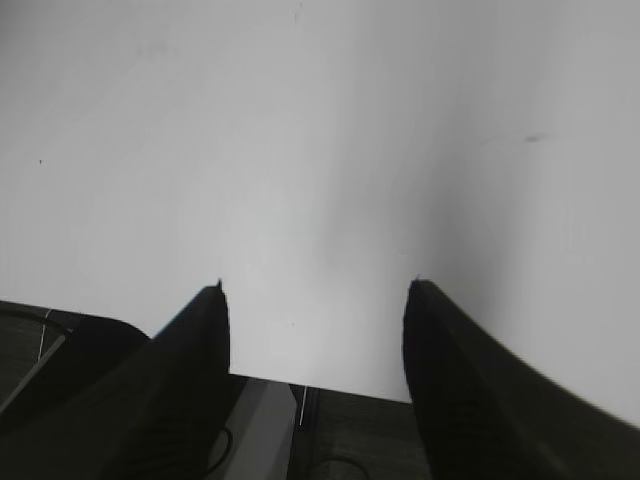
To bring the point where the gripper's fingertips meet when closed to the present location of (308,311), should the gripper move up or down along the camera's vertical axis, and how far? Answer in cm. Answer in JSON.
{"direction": "down", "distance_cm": 3.3}

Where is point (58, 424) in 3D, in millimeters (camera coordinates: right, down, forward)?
(-35, 27, 66)

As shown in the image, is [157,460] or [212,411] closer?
[157,460]

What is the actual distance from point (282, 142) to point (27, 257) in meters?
0.192

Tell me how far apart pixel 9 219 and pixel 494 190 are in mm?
324

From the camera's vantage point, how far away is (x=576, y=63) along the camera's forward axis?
30.4 centimetres

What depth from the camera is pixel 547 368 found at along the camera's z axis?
0.306 m

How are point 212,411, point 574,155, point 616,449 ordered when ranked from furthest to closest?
point 574,155, point 212,411, point 616,449

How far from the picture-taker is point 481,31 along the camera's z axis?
1.014 ft

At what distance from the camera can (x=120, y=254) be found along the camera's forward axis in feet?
1.088

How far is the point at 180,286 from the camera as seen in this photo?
32.8 centimetres

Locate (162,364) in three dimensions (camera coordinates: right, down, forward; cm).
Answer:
(-2.7, 2.4, 8.3)

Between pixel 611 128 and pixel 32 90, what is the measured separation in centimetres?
37.7

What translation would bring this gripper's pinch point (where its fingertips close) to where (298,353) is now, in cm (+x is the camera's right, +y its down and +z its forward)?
(-1.4, 6.1, 20.0)

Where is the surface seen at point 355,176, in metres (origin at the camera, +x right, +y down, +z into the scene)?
(0.022, -0.029, 0.316)

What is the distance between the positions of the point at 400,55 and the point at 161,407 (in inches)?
11.22

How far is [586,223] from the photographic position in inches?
11.94

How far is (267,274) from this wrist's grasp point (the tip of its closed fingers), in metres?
0.204

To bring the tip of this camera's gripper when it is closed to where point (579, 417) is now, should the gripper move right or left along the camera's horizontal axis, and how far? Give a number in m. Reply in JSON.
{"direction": "right", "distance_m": 0.037}

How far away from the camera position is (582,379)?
304 millimetres

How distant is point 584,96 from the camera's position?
303 mm

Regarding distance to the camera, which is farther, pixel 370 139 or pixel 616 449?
pixel 370 139

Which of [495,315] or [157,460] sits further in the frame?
[495,315]

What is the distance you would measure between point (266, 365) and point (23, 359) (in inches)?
44.64

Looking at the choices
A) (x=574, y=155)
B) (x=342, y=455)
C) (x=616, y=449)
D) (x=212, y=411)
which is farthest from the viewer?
(x=342, y=455)

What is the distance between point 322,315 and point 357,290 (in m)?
0.028

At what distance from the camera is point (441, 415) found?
0.307ft
